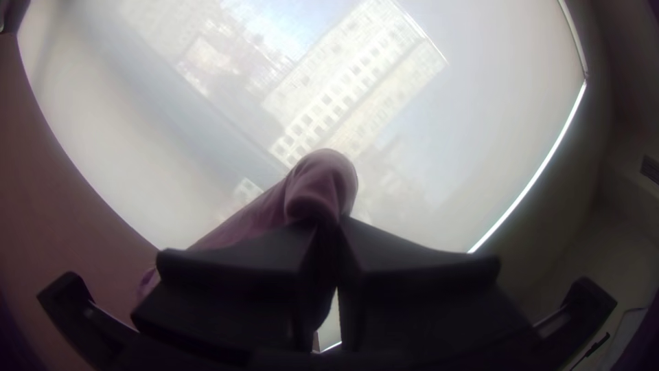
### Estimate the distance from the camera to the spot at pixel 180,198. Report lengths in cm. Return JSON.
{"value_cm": 43.8}

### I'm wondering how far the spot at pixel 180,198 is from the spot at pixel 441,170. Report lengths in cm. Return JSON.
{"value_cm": 58.7}

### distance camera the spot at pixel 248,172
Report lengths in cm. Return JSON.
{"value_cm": 45.5}

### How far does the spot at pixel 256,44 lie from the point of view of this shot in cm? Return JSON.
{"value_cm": 38.5}

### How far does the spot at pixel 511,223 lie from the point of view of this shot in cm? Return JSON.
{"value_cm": 56.8}

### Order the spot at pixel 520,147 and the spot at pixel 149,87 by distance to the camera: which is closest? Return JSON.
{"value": "spot at pixel 149,87"}

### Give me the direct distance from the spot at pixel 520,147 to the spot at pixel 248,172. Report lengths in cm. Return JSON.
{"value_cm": 68.7}

